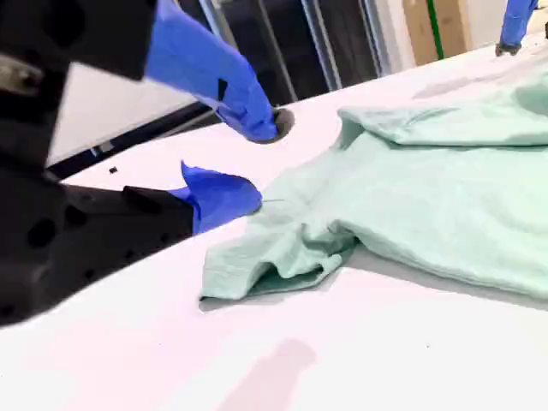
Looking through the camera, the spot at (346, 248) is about 6.6 in away.
